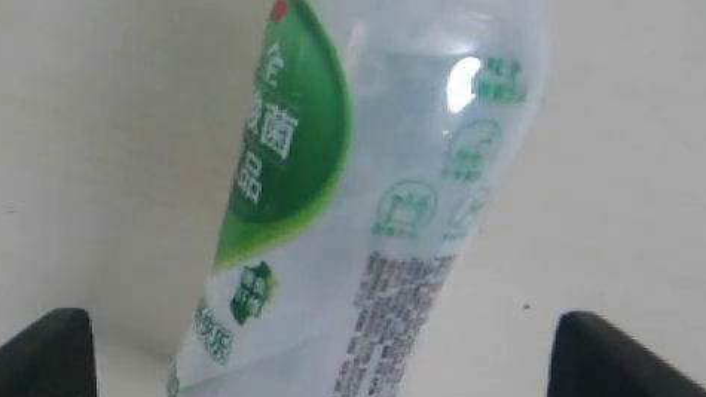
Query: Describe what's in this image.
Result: A white plastic bottle with green labeling and Chinese text lies on a plain light surface, with dark gripper fingertips at the lower left and right edges.
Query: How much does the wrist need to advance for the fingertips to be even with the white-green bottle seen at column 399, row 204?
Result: 1.3 inches
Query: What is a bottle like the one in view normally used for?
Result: It's normally used to hold a liquid, such as a drink.
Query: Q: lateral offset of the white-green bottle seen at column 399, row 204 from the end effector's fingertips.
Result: Right 0.6 inches
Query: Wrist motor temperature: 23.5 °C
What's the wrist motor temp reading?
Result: 23.5 °C
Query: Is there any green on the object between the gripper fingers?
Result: Yes, it has green printing on it.
